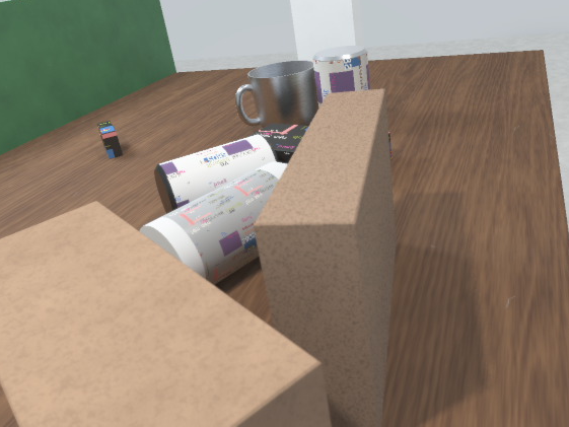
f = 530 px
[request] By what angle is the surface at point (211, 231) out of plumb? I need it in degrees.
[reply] 39°.
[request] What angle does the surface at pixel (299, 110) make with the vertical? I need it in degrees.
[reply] 6°.
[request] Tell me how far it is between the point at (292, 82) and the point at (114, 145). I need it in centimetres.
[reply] 28cm.
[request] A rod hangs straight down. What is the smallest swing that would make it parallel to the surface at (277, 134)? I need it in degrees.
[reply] 90°.
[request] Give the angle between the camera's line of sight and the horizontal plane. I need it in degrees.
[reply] 27°.
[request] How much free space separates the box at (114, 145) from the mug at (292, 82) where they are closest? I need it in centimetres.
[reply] 18cm.
